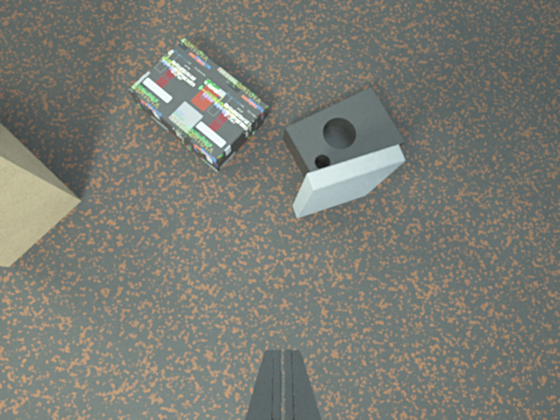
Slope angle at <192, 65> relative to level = 0 deg
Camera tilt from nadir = 13 deg
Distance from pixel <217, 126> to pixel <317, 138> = 87 millimeters
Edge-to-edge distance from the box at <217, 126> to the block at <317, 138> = 24 millimeters
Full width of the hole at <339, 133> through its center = 30 millimeters
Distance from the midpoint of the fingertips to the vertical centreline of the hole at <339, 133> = 170 millimeters
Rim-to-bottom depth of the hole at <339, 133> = 18 millimeters
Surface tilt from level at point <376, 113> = 0 deg
